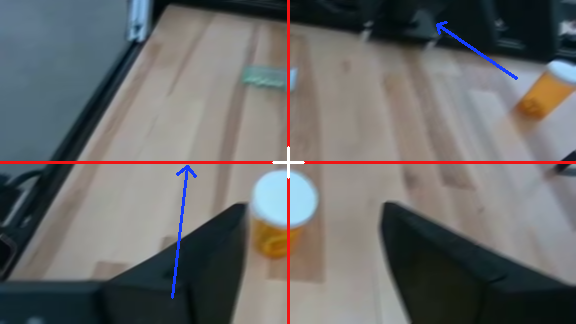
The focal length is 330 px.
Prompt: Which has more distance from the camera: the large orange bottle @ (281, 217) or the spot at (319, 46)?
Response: spot at (319, 46)

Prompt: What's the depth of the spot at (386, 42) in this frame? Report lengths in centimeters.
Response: 51

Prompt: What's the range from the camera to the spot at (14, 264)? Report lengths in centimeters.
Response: 24

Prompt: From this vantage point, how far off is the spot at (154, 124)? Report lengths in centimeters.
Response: 34

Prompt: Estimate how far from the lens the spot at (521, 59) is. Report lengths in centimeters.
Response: 55

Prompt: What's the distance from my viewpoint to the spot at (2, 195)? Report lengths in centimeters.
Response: 23

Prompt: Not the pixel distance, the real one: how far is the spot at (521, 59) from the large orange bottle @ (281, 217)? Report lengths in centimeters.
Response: 56

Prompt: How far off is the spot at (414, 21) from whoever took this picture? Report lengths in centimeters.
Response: 52

